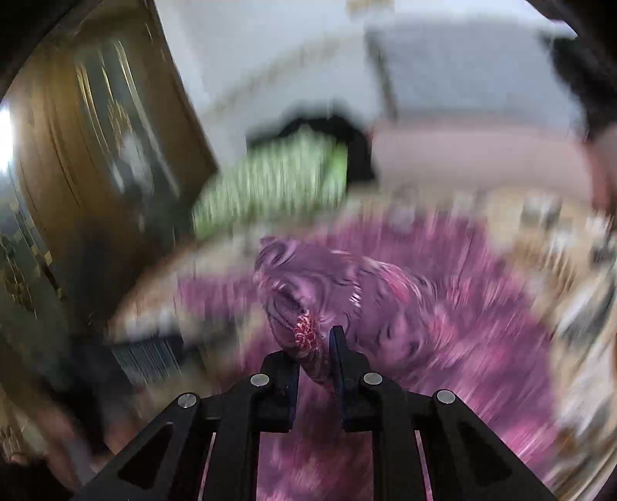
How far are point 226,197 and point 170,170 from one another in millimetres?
631

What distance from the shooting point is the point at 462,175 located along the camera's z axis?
43.3cm

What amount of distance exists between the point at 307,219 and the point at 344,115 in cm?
33.0

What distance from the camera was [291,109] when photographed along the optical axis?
32.21 inches

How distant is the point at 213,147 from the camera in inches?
44.09

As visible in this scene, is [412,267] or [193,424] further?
[412,267]

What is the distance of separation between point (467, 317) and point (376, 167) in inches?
18.16

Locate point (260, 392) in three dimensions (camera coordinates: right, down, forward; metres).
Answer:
(-0.017, 0.042, 0.074)

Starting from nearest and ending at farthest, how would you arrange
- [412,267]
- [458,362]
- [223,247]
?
[458,362] < [412,267] < [223,247]

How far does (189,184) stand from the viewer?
1063mm

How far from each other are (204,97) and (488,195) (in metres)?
1.354

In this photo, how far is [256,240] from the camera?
0.593m

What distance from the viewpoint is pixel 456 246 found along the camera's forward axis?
0.341m

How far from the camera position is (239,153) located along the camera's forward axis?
1.103 metres

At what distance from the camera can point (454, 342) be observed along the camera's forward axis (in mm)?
207

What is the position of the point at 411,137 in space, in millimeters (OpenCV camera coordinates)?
(264, -353, 502)

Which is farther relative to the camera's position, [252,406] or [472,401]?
[472,401]
